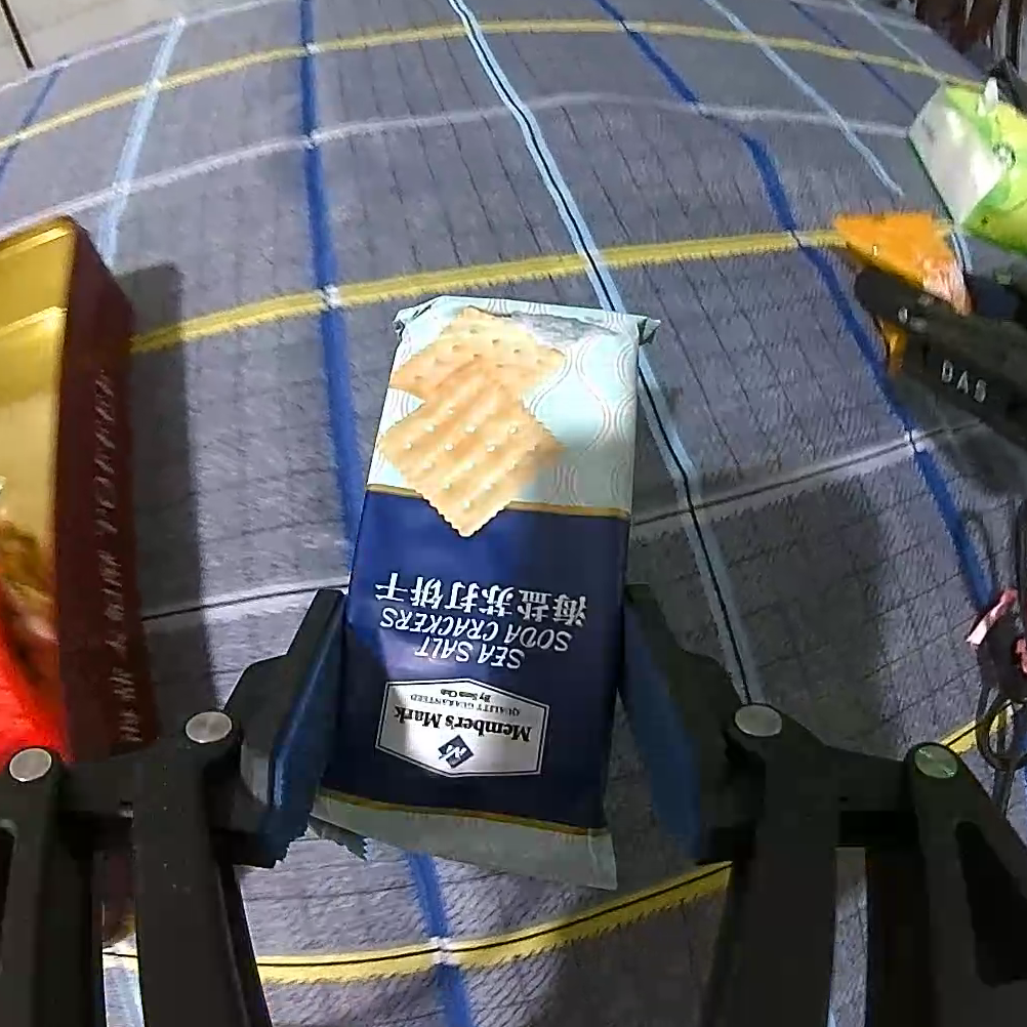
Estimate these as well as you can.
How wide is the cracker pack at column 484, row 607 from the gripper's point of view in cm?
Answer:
About 4.8 cm
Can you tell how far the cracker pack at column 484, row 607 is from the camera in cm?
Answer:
About 10.7 cm
